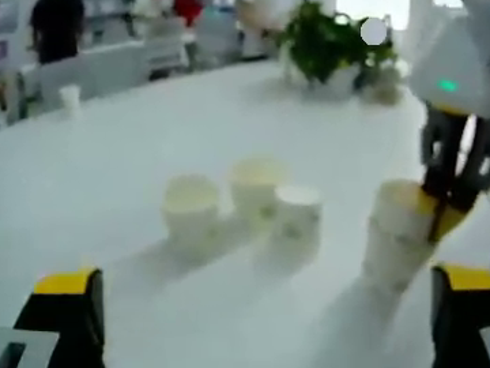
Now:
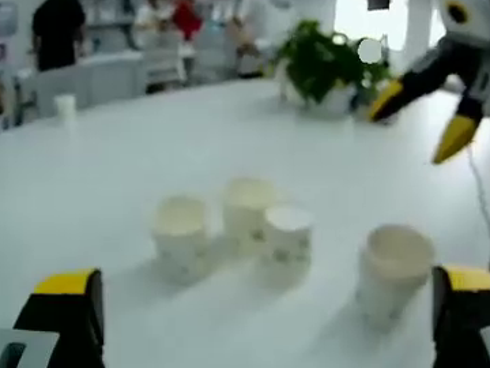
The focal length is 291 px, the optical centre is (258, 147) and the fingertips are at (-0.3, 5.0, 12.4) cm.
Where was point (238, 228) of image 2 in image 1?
[248, 208]
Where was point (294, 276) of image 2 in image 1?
[305, 251]
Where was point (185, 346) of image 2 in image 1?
[198, 326]
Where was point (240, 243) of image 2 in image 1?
[250, 221]
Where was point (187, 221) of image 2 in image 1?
[198, 199]
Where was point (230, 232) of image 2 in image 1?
[240, 212]
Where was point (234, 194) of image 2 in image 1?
[243, 174]
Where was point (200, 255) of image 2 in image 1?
[211, 235]
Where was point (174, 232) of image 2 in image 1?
[186, 210]
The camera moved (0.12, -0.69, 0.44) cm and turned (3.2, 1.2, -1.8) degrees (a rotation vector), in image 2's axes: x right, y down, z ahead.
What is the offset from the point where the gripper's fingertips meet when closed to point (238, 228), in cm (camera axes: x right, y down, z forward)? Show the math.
Same point in image 1: (248, 208)
Lens distortion: small
Corrected for the turn = (248, 208) rotated by (-3.2, -1.2, 1.8) degrees = (240, 225)
Shift in y = 225 - 228 = -3 px, too small to triangulate
Depth ~ 32.8 cm
Right of the camera ~ -2.3 cm
Down from the camera ~ 9.3 cm
From the fingertips = (right, down, depth) - fingertips = (-2.3, 9.3, 32.8) - (-0.3, 5.0, 12.4) = (-2.0, 4.3, 20.4) cm
Would the fingertips close on that exact spot? no
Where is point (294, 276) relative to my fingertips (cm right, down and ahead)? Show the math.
Same point in image 1: (305, 251)
Lens distortion: too large to triangulate
Depth ~ 30.1 cm
Right of the camera ~ 4.0 cm
Down from the camera ~ 14.3 cm
From the fingertips = (right, down, depth) - fingertips = (4.0, 14.3, 30.1) - (-0.3, 5.0, 12.4) = (4.3, 9.3, 17.7) cm
Would the fingertips close on that exact spot? no
